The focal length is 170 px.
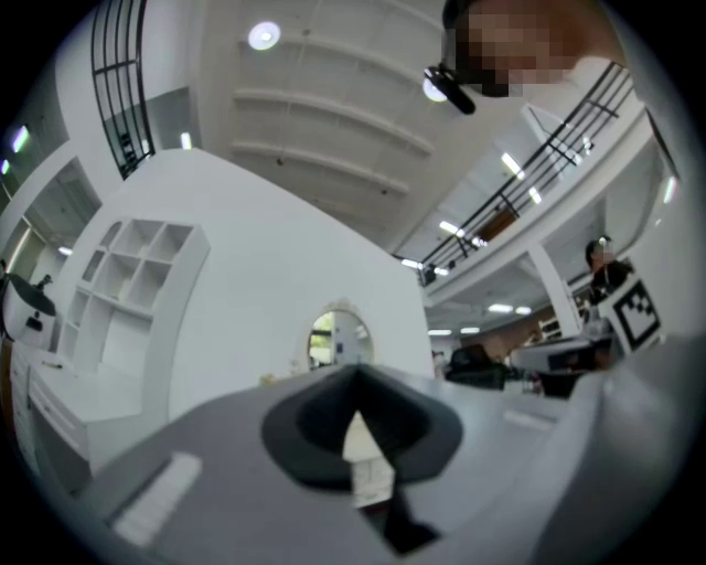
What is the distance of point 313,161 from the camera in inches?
154.61

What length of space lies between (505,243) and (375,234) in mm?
4510

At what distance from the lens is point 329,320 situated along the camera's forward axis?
1.129 meters

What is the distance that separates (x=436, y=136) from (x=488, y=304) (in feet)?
16.172

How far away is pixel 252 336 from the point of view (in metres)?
0.899

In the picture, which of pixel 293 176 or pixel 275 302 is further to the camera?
pixel 293 176

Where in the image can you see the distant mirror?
(339,337)

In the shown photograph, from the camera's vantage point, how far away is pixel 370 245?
1630mm

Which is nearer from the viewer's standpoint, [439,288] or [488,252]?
[488,252]

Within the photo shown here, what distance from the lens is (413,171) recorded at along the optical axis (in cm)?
438.1

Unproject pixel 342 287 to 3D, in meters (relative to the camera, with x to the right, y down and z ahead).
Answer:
(-0.084, 0.034, 1.284)

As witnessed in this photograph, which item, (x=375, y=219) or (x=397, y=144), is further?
(x=375, y=219)

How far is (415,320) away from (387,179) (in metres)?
4.792

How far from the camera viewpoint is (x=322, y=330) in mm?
1082

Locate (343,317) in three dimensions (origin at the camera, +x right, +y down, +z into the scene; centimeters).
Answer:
(-7.0, 24.7, 118.4)

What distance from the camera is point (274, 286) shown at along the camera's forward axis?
1.093 m

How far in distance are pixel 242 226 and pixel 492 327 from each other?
8.369m

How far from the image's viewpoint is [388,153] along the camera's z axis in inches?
155.57
